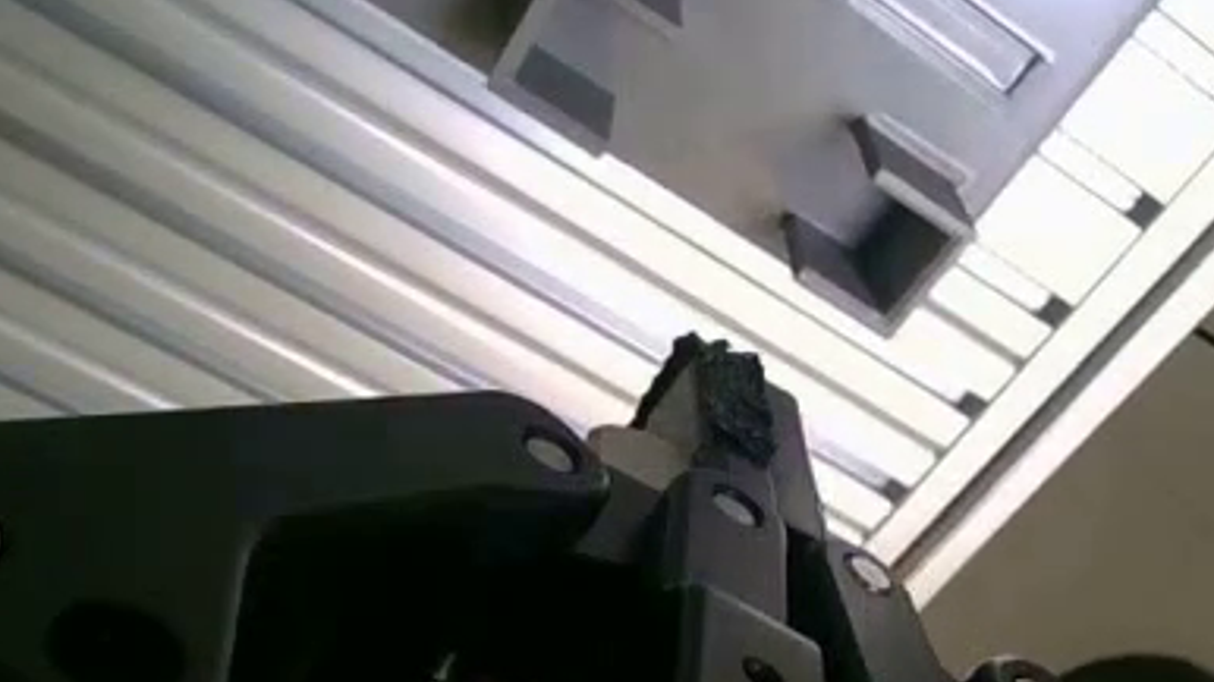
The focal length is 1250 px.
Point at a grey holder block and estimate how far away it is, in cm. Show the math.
Location: (872, 221)
Opposite edges: (813, 288), (924, 155)
Apparent span = sqrt((924 - 813)^2 + (288 - 155)^2) = 173 px
Real span: about 4.8 cm
Depth = focal length * real span / apparent span = 1250 * 4.8 / 173 = 34.7 cm
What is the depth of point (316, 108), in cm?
34.5
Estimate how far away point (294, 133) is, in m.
0.349
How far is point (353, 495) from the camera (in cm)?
9.0
